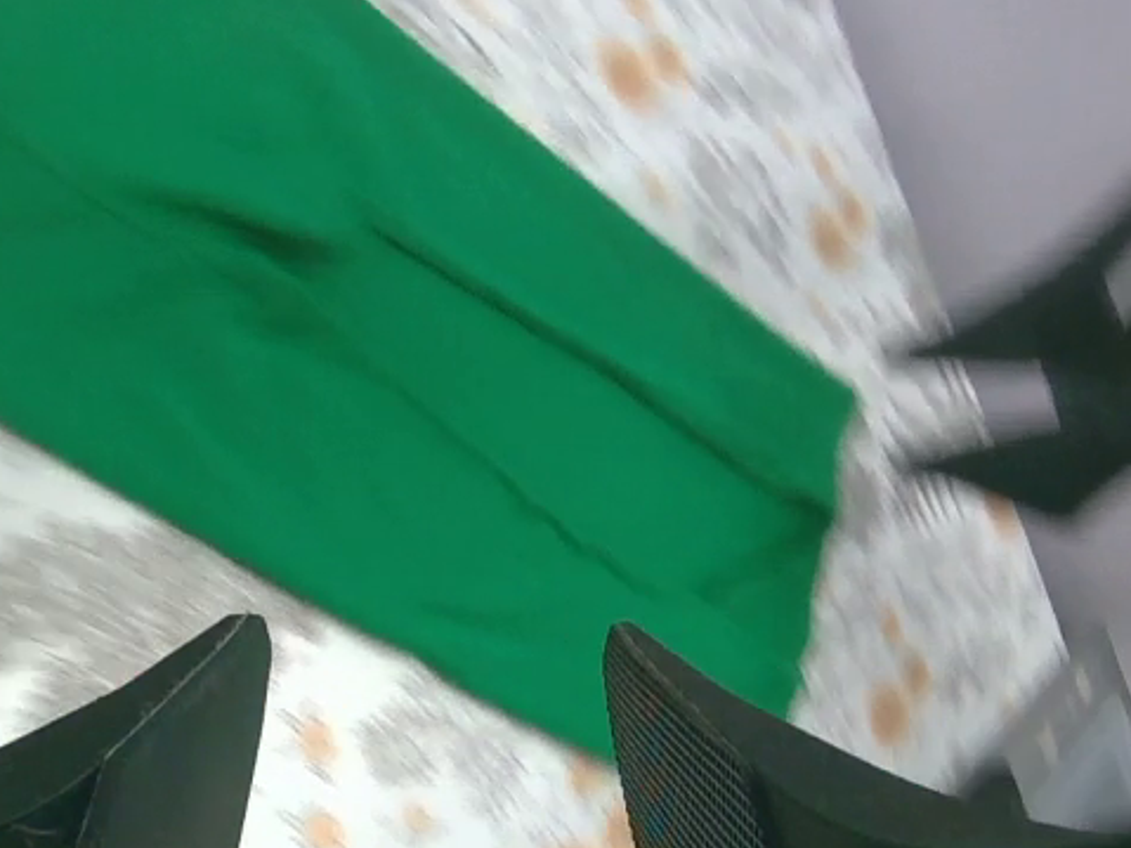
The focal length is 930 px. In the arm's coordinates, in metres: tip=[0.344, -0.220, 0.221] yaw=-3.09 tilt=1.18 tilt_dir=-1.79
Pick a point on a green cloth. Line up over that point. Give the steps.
Green cloth: pixel (164, 206)
Spot straight below the gripper: (106, 689)
Offset right in the picture ≈ 0.001 m
Offset up in the picture ≈ 0.176 m
Picture right, in the arm's axes = (cos(yaw), sin(yaw)) = (cos(-3.09), sin(-3.09)) = (-0.999, -0.052)
Picture up, in the arm's axes = (-sin(yaw), cos(yaw)) = (0.052, -0.999)
Move = offset right × picture right + offset up × picture up = 0.001 × (-0.999, -0.052) + 0.176 × (0.052, -0.999) = (0.008, -0.176) m
Goal = tip + move = (0.344, -0.220) + (0.008, -0.176) = (0.352, -0.396) m
Distance to move = √(0.008² + (-0.176)²) = 0.176 m
Lined up before moving (within 0.02 m)? 0.176 ≥ 0.02, so no
